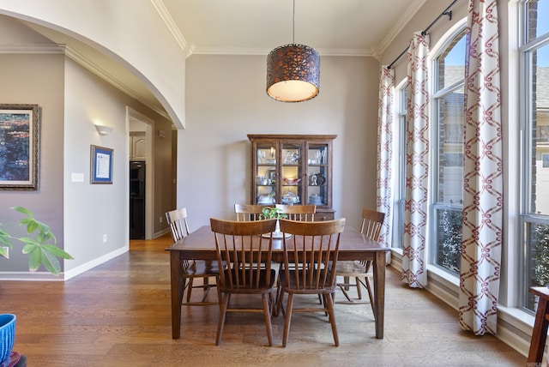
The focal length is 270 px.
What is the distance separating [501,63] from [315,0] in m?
2.01

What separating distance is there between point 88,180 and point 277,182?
255 centimetres

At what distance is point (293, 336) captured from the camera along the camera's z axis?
2045 mm

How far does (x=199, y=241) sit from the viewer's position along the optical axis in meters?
2.12

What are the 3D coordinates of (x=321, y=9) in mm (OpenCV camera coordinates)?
(563, -2101, 3211)

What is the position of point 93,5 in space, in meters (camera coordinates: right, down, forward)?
(-1.53, -1.50, 2.25)

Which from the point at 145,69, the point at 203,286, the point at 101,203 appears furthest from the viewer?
the point at 101,203

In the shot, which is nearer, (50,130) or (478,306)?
(478,306)

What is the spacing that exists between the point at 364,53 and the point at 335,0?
4.46ft

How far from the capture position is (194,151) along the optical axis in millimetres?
4215

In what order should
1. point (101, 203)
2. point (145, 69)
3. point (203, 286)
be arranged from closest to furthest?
point (203, 286) < point (145, 69) < point (101, 203)

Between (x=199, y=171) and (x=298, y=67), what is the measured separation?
105 inches

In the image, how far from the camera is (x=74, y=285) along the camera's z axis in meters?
3.01

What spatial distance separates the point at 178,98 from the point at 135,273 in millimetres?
2524

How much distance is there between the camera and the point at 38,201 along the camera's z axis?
311 cm

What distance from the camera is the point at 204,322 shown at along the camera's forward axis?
7.35 feet

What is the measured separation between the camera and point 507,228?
1.99 m

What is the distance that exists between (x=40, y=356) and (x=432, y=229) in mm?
3635

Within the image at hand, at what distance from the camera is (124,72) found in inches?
147

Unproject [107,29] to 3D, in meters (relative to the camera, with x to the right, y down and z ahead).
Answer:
(-1.51, -1.39, 2.42)

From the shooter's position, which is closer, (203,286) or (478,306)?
(478,306)

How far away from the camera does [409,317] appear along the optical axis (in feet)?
7.64
